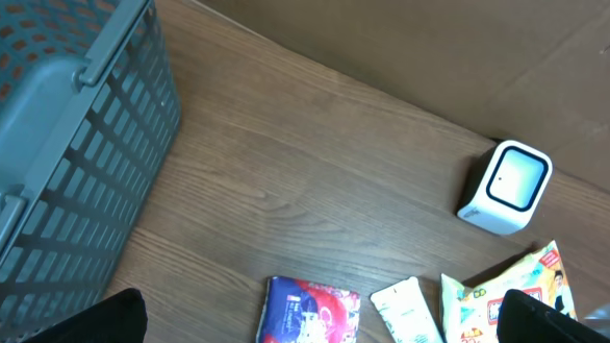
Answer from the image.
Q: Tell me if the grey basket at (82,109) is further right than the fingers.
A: No.
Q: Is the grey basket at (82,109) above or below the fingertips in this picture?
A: Above.
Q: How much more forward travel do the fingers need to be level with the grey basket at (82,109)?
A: ~17.9 centimetres.
